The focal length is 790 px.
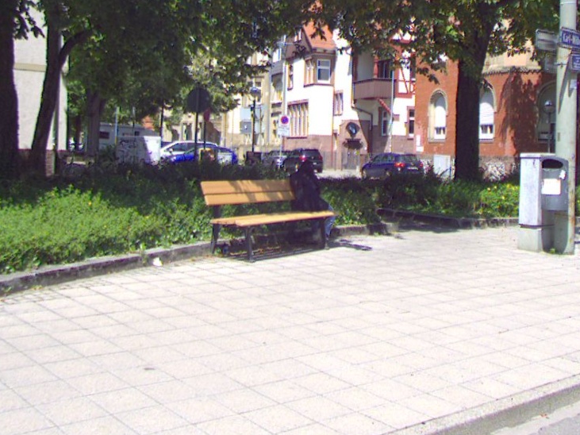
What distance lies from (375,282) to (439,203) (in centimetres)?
788

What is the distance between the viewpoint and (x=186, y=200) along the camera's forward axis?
988 centimetres

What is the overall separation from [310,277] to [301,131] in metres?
55.7

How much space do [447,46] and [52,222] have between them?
1120 cm

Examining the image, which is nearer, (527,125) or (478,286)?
(478,286)

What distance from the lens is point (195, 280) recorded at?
7.33 meters

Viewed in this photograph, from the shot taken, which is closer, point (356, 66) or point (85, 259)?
point (85, 259)

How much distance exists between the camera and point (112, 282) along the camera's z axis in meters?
7.00

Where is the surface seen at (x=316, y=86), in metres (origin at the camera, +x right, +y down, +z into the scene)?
(2.06, -9.71, 60.13)

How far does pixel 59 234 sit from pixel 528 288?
4661 mm

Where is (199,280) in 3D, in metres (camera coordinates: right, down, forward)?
(-0.85, 0.56, 7.38)

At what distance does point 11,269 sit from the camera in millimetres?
6720

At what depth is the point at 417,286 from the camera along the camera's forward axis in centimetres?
780

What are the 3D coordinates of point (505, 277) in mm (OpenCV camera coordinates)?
(2307, 608, 8619)

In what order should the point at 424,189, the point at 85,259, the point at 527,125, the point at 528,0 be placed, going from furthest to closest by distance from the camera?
the point at 527,125 > the point at 424,189 > the point at 528,0 > the point at 85,259

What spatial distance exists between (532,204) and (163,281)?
603 cm

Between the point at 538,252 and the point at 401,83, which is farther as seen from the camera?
the point at 401,83

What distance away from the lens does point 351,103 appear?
57.7 meters

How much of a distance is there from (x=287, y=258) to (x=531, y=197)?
162 inches

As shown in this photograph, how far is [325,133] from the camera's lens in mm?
60750

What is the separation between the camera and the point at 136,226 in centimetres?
836

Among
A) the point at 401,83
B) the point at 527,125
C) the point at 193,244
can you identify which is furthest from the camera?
the point at 401,83

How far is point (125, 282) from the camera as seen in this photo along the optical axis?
7.07 m
